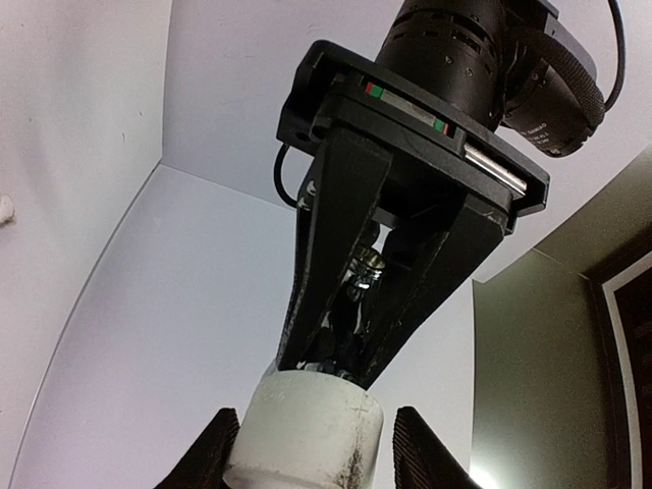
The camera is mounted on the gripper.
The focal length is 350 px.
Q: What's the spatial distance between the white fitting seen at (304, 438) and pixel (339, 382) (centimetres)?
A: 1.8 cm
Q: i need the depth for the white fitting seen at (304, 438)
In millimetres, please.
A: 71 mm
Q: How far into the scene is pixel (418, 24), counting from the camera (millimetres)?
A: 124 mm
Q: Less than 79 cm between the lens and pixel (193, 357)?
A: Yes
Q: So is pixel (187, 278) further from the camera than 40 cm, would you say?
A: Yes
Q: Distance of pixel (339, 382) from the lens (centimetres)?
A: 8.4 cm
